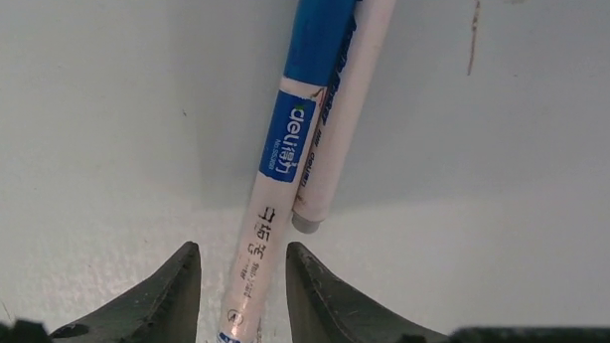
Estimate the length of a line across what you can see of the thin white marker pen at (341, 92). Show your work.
True size ~ 1.2 cm
Edge pixels: (329, 88), (365, 100)
Size in pixels = sqrt((365 - 329)**2 + (100 - 88)**2) = 38 px
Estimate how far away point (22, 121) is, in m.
0.16
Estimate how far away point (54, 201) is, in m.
0.17
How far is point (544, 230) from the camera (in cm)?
15.4
